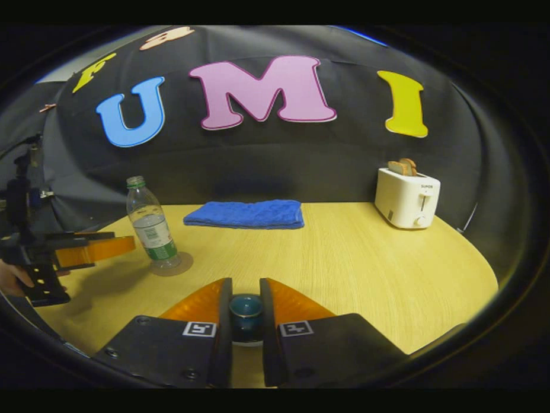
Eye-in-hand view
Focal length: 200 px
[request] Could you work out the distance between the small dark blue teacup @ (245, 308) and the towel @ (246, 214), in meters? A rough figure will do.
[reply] 0.50 m
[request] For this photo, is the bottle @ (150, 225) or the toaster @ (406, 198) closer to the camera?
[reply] the bottle
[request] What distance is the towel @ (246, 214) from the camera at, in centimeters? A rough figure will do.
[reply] 59 cm
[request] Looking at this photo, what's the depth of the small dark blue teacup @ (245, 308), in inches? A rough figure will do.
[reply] 4 in
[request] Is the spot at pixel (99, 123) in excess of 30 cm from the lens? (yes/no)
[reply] yes
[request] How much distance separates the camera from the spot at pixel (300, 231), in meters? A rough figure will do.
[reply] 0.51 m
